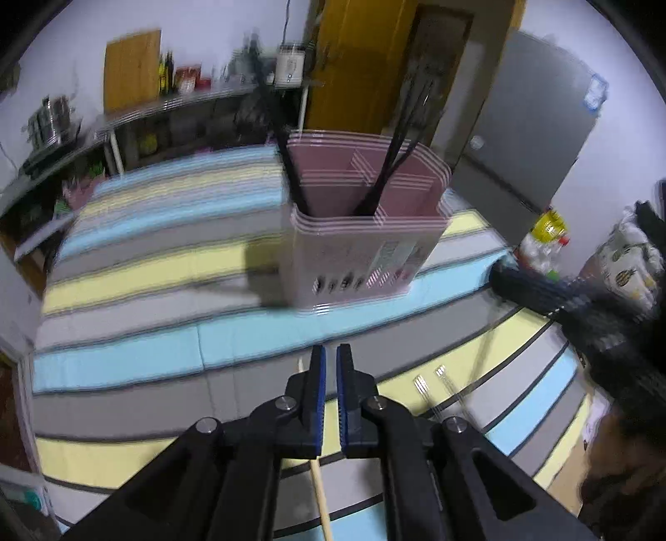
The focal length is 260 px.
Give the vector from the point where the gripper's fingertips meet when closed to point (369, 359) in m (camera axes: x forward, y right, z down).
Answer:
(0.103, 0.037, 0.034)

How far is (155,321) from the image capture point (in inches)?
8.36

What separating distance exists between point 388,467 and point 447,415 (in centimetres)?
20.0

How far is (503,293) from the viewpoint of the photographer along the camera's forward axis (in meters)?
0.104

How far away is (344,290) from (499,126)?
3.779 feet

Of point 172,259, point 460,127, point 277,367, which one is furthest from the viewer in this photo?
point 460,127

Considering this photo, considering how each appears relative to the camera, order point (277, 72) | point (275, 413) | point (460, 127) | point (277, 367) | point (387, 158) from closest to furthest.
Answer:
point (275, 413) < point (387, 158) < point (277, 367) < point (277, 72) < point (460, 127)

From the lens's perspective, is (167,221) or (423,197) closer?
(423,197)

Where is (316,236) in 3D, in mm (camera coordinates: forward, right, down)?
(177, -9, -35)

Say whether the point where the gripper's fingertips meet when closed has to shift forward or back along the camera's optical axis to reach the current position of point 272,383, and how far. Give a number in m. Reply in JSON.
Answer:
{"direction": "forward", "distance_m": 0.074}

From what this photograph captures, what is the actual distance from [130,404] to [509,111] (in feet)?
4.573

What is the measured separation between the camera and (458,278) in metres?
0.318

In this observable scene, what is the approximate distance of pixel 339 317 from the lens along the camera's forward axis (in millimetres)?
255

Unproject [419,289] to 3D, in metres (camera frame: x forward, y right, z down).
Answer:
(0.296, 0.108, 0.003)

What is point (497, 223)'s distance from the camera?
40.32 inches

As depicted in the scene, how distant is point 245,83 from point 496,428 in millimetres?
1573

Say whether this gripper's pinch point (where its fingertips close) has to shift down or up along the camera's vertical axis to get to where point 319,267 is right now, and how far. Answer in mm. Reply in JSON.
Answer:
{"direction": "up", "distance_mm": 50}

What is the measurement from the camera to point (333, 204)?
20.8 cm

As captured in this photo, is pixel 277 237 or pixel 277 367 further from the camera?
pixel 277 237

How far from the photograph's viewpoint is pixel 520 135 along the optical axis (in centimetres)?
72.5

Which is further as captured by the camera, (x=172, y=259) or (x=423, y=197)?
(x=172, y=259)

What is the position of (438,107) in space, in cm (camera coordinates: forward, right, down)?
(225.0, 126.5, -208.7)

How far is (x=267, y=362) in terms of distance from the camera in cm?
21.5

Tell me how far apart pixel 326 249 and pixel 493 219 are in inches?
47.25

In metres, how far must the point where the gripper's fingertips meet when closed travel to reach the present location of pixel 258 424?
0.067

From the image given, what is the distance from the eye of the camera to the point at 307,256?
19.6 cm

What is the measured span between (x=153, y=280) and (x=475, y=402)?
374 mm
